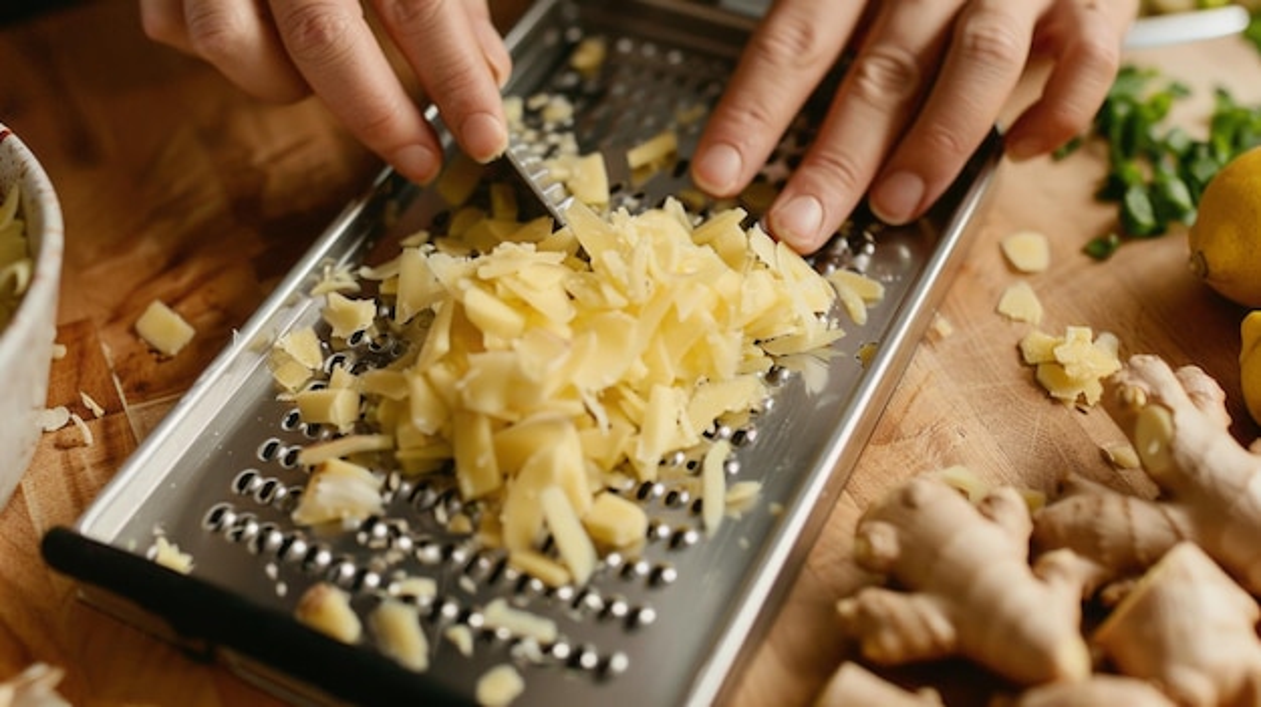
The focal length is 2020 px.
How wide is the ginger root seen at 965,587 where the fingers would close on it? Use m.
0.046 m

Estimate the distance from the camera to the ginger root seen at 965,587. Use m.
0.483 m

